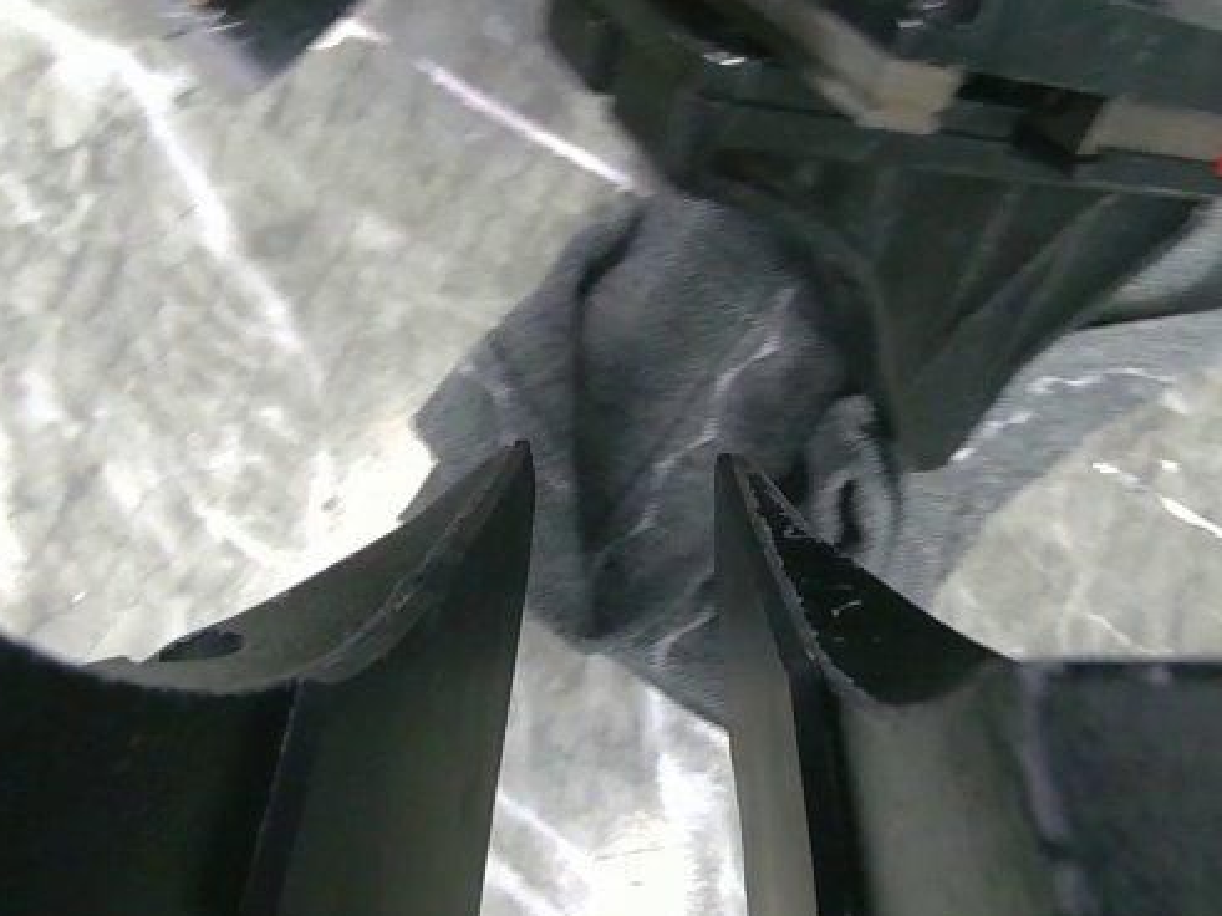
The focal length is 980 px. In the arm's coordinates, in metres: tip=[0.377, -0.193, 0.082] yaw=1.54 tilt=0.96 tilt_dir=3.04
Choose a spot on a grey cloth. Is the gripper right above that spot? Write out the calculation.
Grey cloth: at (668, 352)
Going straight down, the gripper lands at: (605, 463)
Offset right in the image ≈ 0.013 m
Offset up in the image ≈ 0.025 m
Image right, in the arm's axes = (cos(yaw), sin(yaw)) = (cos(1.54), sin(1.54)) = (0.031, 1.000)
Image up, in the arm's axes = (-sin(yaw), cos(yaw)) = (-1.000, 0.031)
Move = offset right * image right + offset up * image up = 0.013 * (0.031, 1.000) + 0.025 * (-1.000, 0.031) = (-0.025, 0.014) m
Target = tip + move = (0.377, -0.193) + (-0.025, 0.014) = (0.352, -0.179) m
Distance to move = sqrt((-0.025)^2 + 0.014^2) = 0.029 m
Lined up (within 0.02 m)? 0.029 >= 0.02, so no
